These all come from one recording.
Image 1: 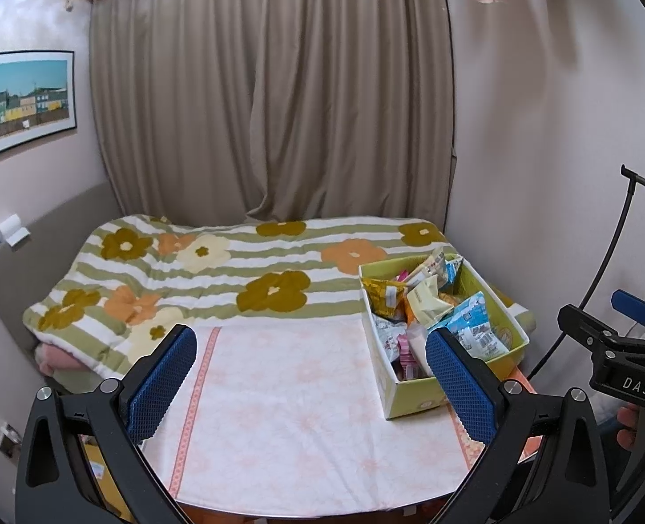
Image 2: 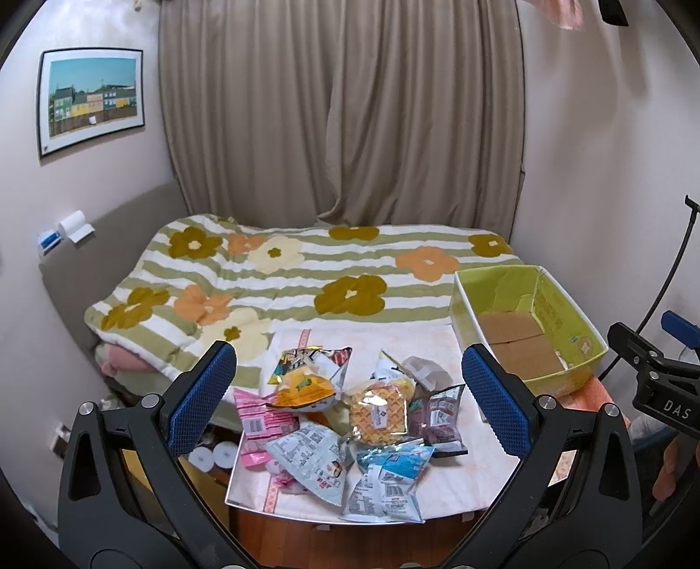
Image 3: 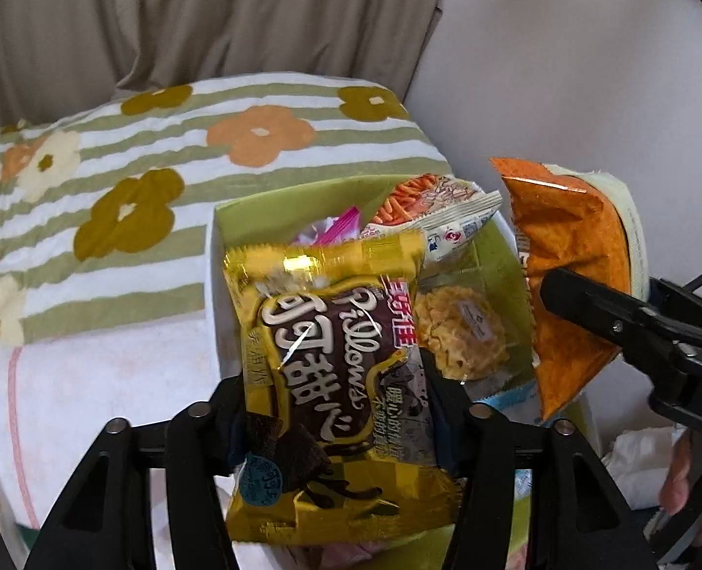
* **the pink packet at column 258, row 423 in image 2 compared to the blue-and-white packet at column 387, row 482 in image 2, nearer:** blue-and-white packet
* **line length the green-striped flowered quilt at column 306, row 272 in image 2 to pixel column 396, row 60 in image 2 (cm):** 120.5
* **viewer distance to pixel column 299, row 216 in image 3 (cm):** 24.4
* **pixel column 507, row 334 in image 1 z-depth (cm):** 41.1
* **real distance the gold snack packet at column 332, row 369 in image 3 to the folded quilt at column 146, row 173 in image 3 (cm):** 76.1
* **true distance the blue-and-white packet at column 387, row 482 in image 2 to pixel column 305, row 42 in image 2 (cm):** 175.0
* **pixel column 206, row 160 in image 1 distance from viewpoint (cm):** 145.7
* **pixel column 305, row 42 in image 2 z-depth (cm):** 108.2
